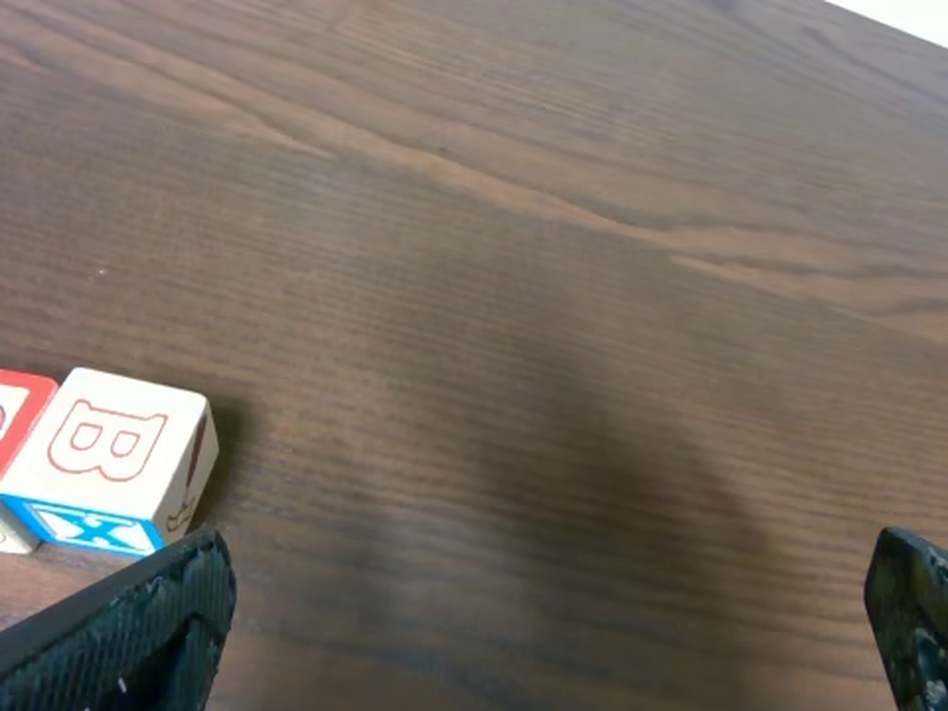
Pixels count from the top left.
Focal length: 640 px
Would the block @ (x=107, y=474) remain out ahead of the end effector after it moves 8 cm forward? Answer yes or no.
No.

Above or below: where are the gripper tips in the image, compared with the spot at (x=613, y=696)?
Above.

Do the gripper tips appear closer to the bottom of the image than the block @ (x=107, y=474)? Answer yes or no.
Yes.

